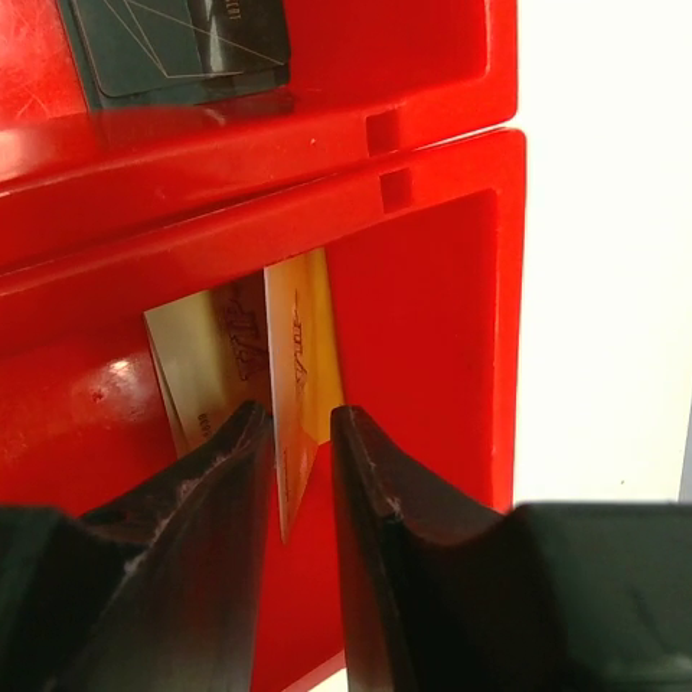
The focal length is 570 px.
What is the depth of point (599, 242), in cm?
27.2
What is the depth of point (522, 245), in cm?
12.1
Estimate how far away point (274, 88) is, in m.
0.157
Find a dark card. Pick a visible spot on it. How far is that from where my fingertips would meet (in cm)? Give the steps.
Where the fingertips would meet: pixel (301, 412), depth ≈ 14.9 cm
Dark card: pixel (178, 43), depth ≈ 14.1 cm
Forward = object depth − fingertip depth = 14.1 − 14.9 = -0.8 cm
Right of the fingertips ≈ -3.1 cm
Down from the fingertips ≈ -9.3 cm
Total distance = √(forward² + right² + down²) = √((-0.8)² + (-3.1)² + (-9.3)²) = 9.8 cm
